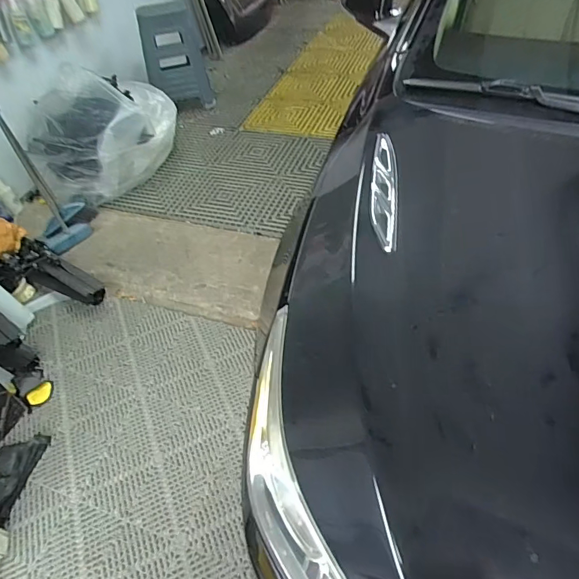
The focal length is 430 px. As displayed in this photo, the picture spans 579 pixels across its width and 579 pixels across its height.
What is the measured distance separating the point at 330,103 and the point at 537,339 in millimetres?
2125

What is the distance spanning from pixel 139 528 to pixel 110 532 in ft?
0.27

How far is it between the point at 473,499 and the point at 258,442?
0.38 m

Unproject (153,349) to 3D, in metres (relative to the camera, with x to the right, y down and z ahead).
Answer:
(-0.511, 0.228, 1.619)

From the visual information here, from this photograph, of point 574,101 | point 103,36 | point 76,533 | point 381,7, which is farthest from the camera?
point 103,36

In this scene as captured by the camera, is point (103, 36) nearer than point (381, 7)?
No

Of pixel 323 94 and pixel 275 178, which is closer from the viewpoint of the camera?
pixel 275 178

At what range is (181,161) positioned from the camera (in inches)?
82.65

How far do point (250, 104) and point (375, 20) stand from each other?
4.632 ft

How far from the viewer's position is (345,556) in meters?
0.58

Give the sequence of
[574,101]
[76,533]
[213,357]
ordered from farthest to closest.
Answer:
[213,357] > [76,533] > [574,101]

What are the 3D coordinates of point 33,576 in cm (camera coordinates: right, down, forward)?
(-68.3, 76.6, 114.5)

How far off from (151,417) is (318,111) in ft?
5.95

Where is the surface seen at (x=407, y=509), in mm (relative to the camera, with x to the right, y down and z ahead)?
(155, 288, 560)

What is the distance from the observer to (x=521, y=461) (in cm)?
54.8

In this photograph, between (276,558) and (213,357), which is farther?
(213,357)

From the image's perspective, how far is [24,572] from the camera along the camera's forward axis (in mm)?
1144

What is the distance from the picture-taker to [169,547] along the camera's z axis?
124.0 cm

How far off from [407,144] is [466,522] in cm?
66.1

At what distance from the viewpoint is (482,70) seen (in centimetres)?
134.6

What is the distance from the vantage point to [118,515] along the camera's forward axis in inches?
50.40

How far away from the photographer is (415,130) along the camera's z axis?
34.13 inches

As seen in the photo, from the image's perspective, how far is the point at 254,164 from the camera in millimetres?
2167
